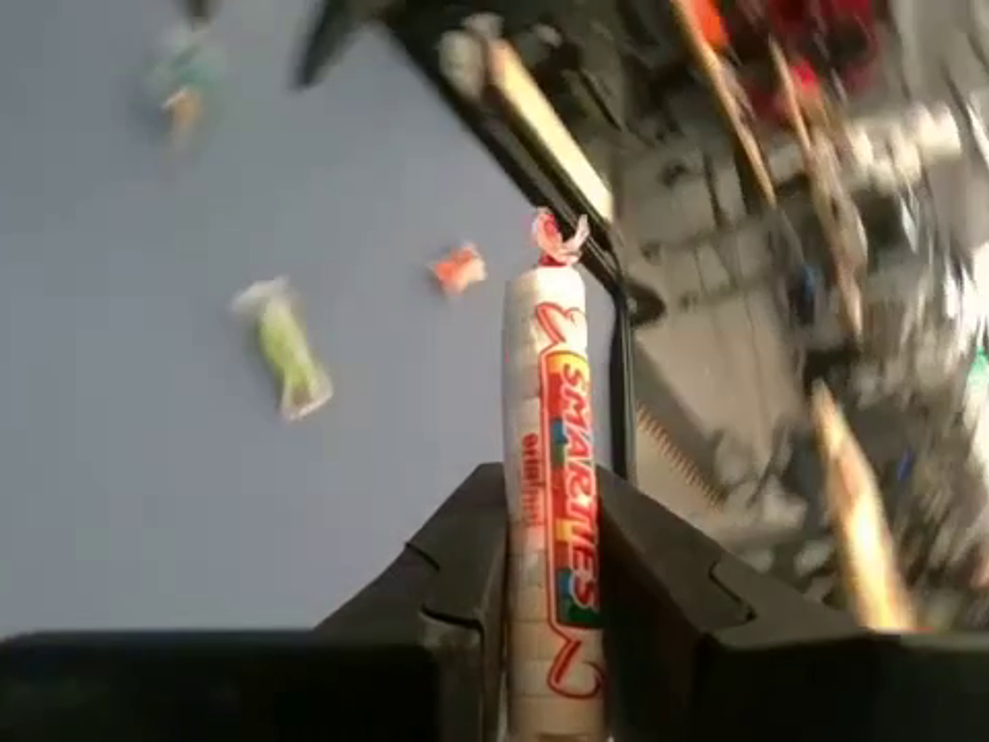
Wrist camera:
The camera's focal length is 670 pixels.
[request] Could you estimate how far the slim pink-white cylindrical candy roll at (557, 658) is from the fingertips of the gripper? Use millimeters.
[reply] About 36 mm.
